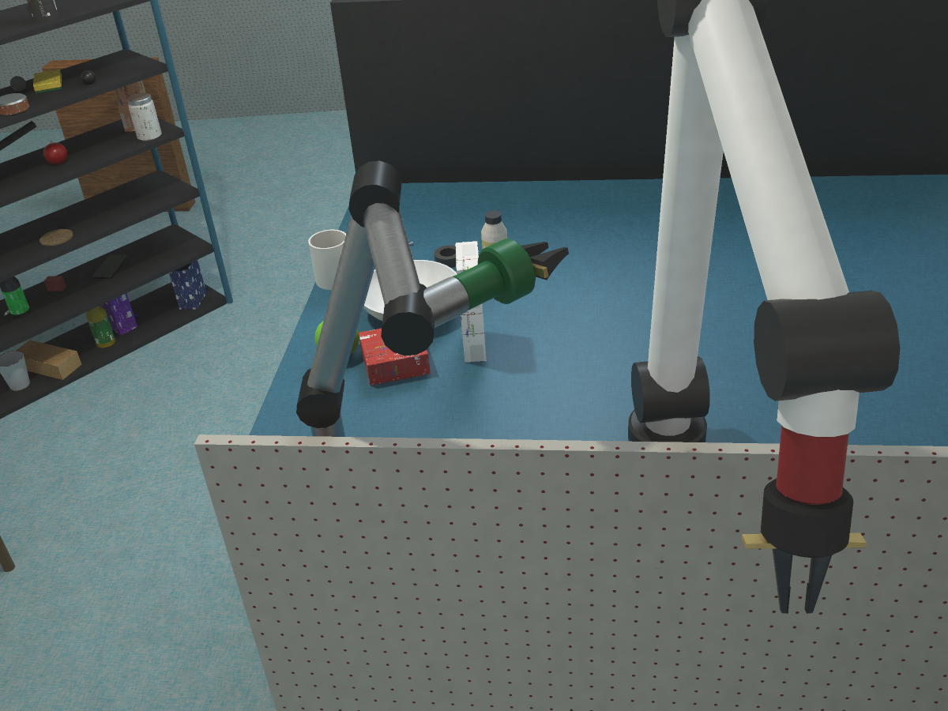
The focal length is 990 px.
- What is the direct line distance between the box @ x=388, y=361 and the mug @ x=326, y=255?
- 0.32 m
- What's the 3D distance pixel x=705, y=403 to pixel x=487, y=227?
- 0.62 m
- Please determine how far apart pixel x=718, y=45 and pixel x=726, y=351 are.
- 0.75 m
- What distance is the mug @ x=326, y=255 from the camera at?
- 1.81 m
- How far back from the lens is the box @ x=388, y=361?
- 1.59 m
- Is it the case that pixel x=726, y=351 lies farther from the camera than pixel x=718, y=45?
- yes
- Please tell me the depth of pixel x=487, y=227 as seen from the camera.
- 1.82 m
